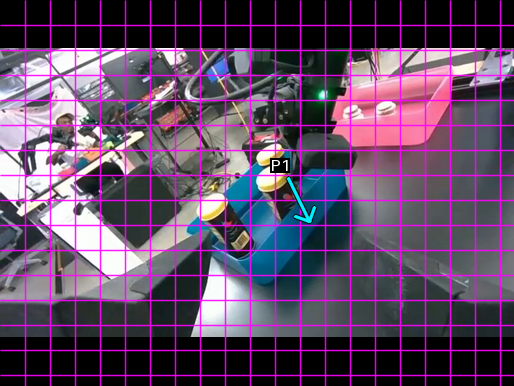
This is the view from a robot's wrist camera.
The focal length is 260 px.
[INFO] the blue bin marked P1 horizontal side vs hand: Right.
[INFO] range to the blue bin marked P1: 40.2 cm.
